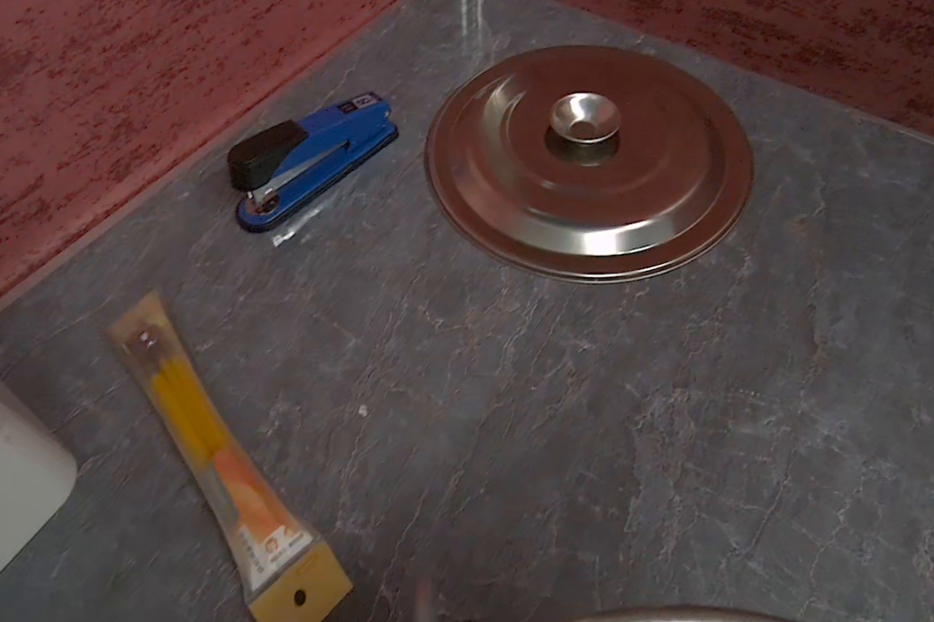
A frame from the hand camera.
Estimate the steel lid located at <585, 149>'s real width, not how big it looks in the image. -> My estimate is 10.3 inches.
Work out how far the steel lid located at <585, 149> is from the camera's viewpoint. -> Its depth is about 18.8 inches.
